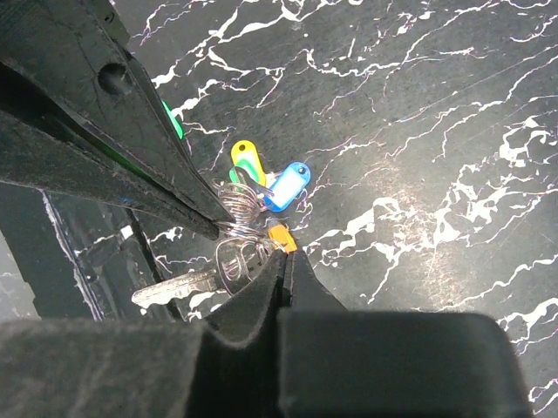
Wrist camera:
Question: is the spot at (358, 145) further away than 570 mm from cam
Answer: no

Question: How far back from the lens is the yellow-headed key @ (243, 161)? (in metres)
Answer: Looks like 0.326 m.

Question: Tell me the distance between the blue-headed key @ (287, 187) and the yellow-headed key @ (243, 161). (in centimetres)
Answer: Roughly 4.5 cm in a straight line.

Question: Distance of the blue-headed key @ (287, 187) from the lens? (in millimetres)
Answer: I'd say 313 mm.

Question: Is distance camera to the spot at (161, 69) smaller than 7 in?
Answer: no

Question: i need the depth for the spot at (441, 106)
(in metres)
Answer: I'd estimate 0.306 m.

